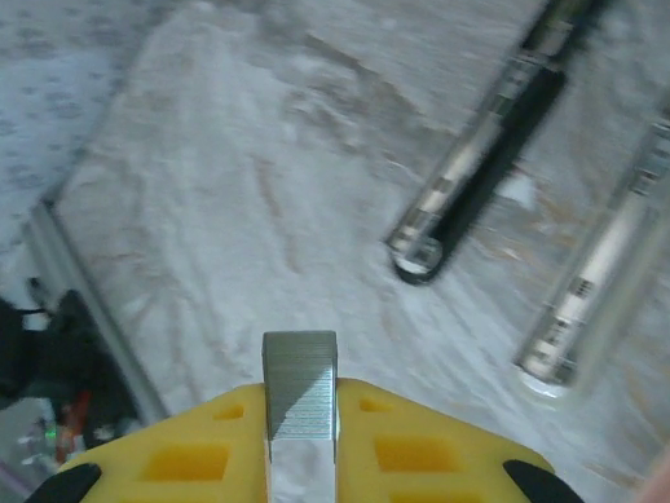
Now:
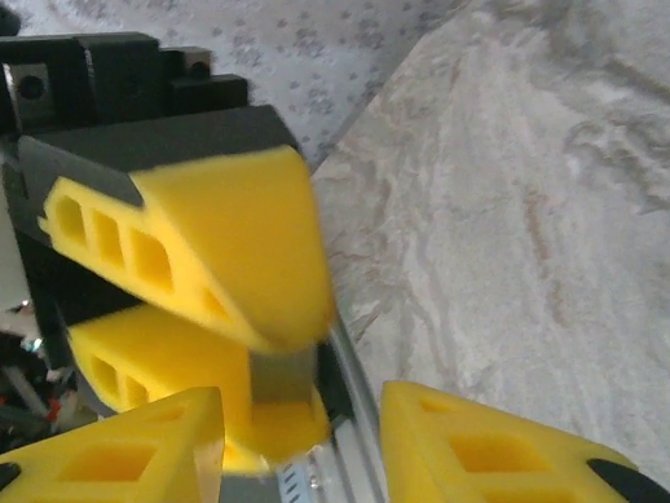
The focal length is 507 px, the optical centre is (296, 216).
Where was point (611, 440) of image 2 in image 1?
[343, 358]
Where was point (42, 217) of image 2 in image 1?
out of view
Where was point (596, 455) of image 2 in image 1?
on the gripper
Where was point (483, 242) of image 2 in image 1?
[228, 214]
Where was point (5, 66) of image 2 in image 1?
moved
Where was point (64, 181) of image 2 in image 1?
out of view
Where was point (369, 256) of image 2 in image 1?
[132, 253]
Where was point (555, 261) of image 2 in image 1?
[286, 218]
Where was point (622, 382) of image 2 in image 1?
[345, 307]
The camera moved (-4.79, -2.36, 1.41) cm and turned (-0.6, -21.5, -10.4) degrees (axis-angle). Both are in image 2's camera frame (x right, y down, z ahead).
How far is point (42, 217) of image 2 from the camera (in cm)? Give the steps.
Match in image 1: out of view, so can't triangulate
Depth ≈ 11.2 cm
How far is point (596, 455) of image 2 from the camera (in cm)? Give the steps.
Match in image 1: it moves with the camera, so can't triangulate
Depth ≈ 6.4 cm
